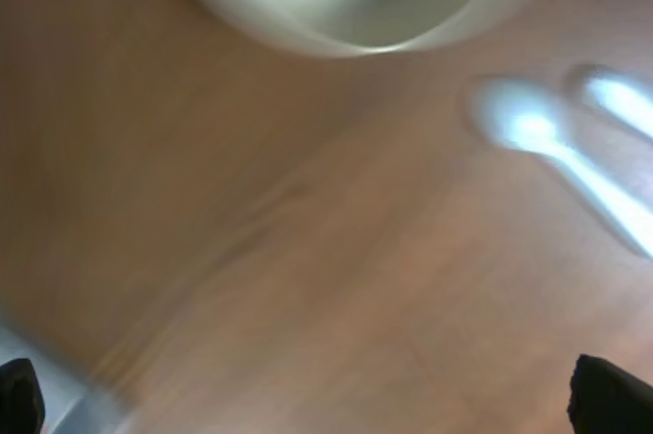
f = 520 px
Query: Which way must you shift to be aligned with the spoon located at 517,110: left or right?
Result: Right.
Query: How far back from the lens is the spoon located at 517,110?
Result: 29.5 cm.
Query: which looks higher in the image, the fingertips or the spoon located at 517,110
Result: The spoon located at 517,110.
